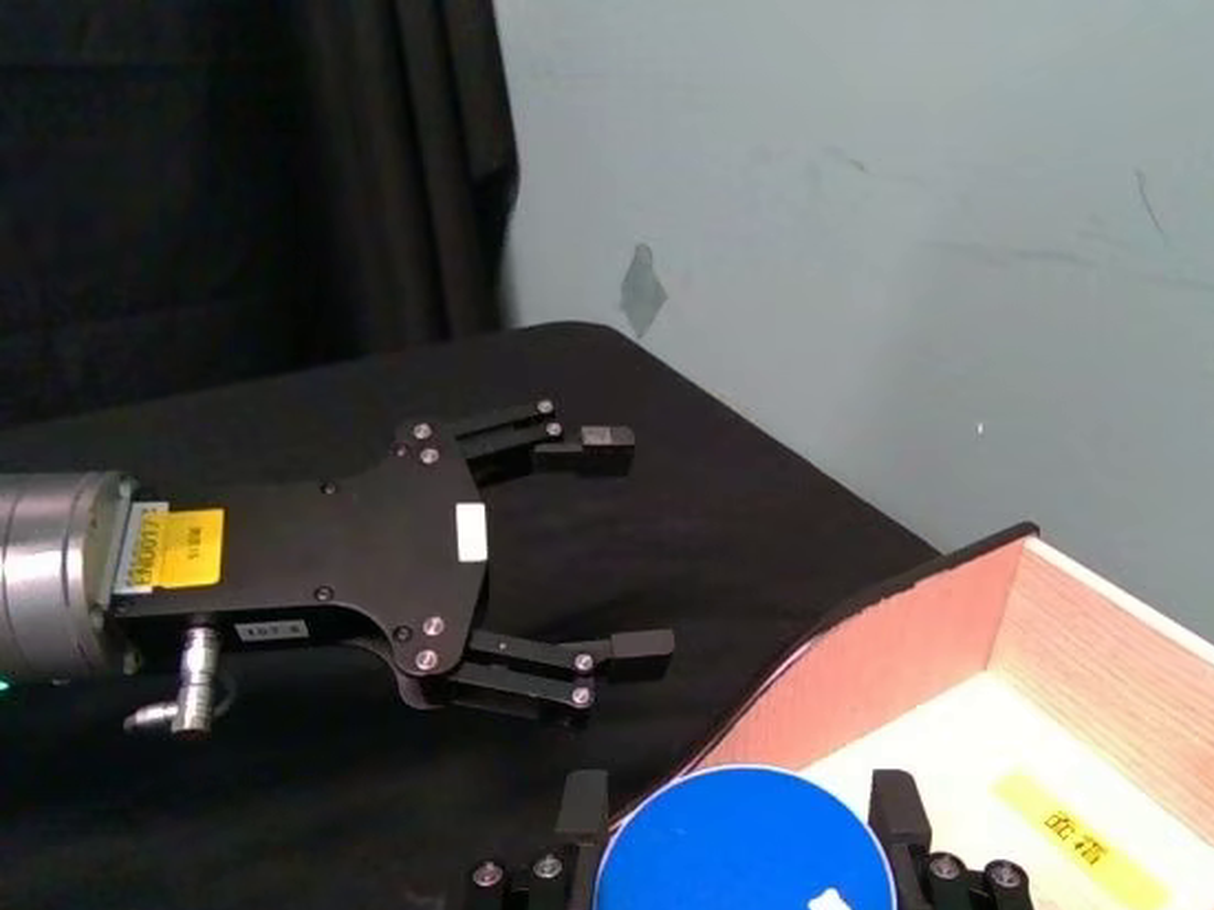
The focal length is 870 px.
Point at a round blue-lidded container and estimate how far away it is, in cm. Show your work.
Position in the image: (741, 875)
Edge pixels: (599, 883), (889, 875)
Span in pixels = sqrt((889 - 599)^2 + (883 - 875)^2) = 290 px
True span: about 4.6 cm
Distance from the camera = focal length * true span / span in pixels = 870 * 4.6 / 290 = 13.8 cm
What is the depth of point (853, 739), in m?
0.26
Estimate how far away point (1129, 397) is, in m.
0.37
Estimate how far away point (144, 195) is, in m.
0.70
